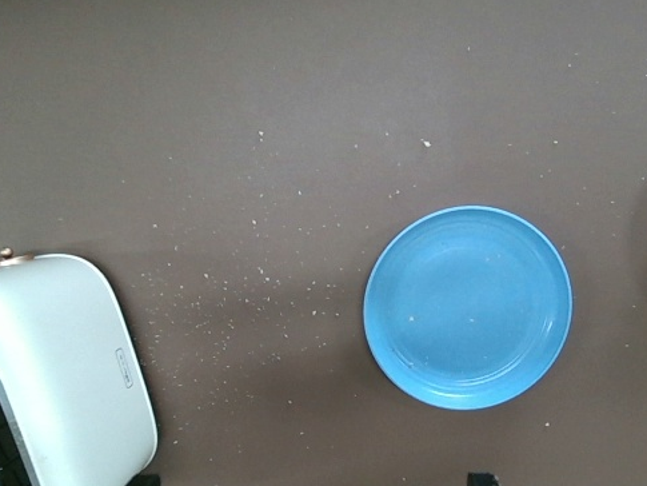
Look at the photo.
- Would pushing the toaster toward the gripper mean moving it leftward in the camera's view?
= no
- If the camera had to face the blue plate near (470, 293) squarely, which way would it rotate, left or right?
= right
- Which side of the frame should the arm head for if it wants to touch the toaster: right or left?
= left
